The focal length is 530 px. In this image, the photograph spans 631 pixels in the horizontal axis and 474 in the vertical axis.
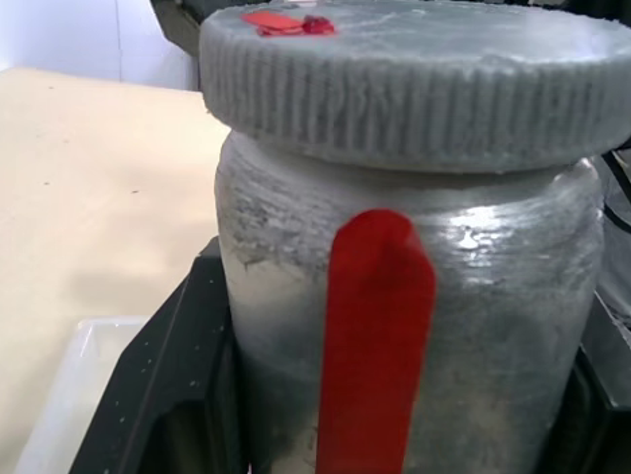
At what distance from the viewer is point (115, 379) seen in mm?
63

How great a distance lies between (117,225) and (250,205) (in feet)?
1.277

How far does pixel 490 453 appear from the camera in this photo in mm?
61

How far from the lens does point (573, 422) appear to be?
6.3 centimetres

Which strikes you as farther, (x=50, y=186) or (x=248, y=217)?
(x=50, y=186)

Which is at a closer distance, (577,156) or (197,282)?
(577,156)

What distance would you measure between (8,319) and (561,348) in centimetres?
33.2

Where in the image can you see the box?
[59,422]

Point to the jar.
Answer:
(408, 330)

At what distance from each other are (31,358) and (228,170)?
28.1 cm

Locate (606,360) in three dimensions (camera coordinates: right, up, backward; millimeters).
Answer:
(34, -15, -62)

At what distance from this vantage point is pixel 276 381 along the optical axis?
0.063 metres

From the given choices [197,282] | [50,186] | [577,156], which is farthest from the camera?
[50,186]

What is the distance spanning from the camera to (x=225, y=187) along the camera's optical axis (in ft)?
0.200

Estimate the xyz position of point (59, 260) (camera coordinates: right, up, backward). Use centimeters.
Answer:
(-17.6, -1.6, -37.2)

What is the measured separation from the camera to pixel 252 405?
68mm

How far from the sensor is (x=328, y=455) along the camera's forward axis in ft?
0.202

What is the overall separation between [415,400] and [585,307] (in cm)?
2.3

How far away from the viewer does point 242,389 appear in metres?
0.069
